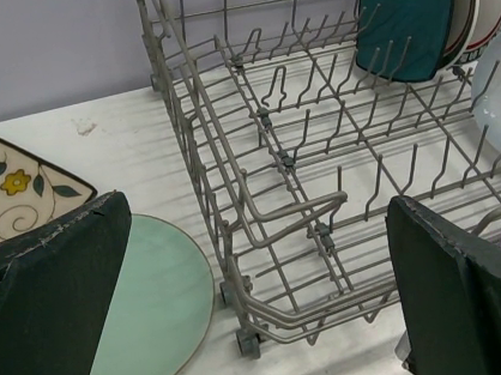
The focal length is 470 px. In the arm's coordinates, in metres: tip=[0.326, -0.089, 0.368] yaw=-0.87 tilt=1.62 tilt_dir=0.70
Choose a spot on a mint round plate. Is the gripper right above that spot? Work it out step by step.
Mint round plate: at (160, 312)
Going straight down, the gripper lands: below the image
Error right in the image: about -0.092 m
Error up in the image: about 0.108 m
Image right, in the arm's axes = (cos(yaw), sin(yaw)) = (cos(-0.87), sin(-0.87)) = (0.645, -0.764)
Image up, in the arm's axes = (-sin(yaw), cos(yaw)) = (0.764, 0.645)
Move = error right * image right + error up * image up = -0.092 * (0.645, -0.764) + 0.108 * (0.764, 0.645) = (0.023, 0.140) m
Target = tip + move = (0.326, -0.089) + (0.023, 0.140) = (0.349, 0.051) m
Length of the move = sqrt(0.023^2 + 0.140^2) = 0.142 m
Lined up (within 0.02 m)? 0.142 >= 0.02, so no
